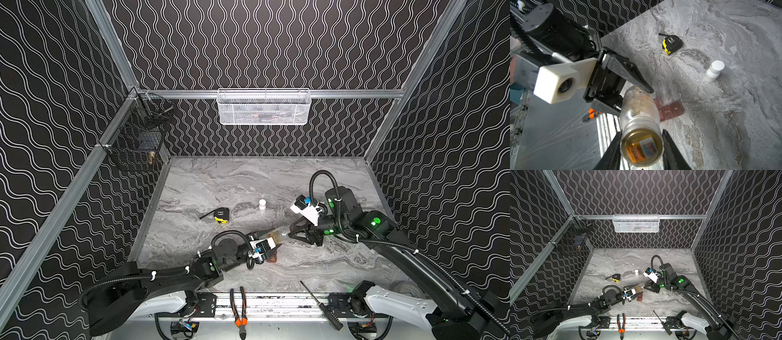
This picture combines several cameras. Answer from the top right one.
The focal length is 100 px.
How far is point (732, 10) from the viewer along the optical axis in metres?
0.408

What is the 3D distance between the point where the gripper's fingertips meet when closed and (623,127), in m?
0.020

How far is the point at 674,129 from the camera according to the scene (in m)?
0.297

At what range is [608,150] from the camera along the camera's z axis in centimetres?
6.6

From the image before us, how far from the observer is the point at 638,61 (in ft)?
1.459

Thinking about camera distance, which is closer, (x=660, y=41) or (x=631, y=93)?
(x=631, y=93)

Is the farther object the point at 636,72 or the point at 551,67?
the point at 636,72

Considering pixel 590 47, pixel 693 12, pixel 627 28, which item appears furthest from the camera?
pixel 627 28

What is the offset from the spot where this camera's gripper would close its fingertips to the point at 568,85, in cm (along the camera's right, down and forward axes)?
(-8.1, -4.8, 1.3)

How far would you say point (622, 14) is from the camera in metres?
0.608

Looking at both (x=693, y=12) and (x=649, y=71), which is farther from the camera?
(x=693, y=12)

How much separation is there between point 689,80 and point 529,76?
37.5 centimetres

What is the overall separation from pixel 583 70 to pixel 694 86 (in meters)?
0.332

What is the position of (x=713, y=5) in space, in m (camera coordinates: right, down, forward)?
(0.342, -0.340, 0.448)

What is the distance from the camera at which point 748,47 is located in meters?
0.330

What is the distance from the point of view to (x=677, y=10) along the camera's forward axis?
0.507 meters

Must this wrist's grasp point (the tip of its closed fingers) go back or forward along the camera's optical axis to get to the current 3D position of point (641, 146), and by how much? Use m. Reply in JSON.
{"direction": "back", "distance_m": 0.019}

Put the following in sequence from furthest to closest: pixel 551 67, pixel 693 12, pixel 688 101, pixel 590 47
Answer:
pixel 693 12 > pixel 688 101 > pixel 590 47 > pixel 551 67

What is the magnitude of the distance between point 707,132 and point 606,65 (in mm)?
314

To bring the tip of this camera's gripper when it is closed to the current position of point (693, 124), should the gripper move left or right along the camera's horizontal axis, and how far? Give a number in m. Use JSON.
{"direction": "right", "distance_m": 0.160}

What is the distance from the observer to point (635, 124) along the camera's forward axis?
3.18 inches

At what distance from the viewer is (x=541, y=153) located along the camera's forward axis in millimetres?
387

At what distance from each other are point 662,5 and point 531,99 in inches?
36.09

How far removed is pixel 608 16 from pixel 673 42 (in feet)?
1.484

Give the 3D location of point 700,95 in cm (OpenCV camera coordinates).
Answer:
(19.4, 4.1, 31.4)

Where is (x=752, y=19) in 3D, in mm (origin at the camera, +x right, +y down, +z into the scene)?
(426, -224, 365)

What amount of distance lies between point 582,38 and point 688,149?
1.206 ft
